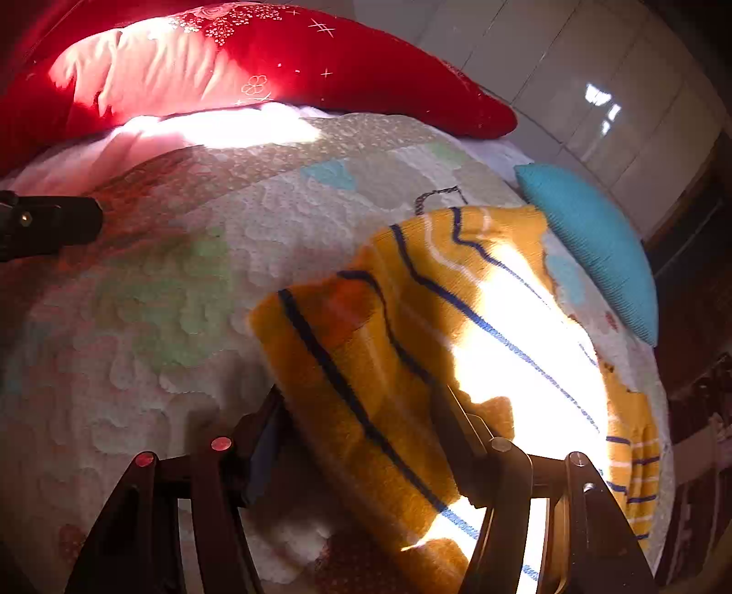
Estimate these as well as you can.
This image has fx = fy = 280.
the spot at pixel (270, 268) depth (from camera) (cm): 15
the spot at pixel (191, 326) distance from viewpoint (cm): 12
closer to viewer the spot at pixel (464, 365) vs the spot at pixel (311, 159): spot at pixel (464, 365)
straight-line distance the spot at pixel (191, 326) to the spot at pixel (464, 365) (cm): 13
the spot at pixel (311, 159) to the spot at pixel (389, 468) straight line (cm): 25
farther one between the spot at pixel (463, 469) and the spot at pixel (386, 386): spot at pixel (386, 386)
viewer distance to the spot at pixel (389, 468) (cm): 9
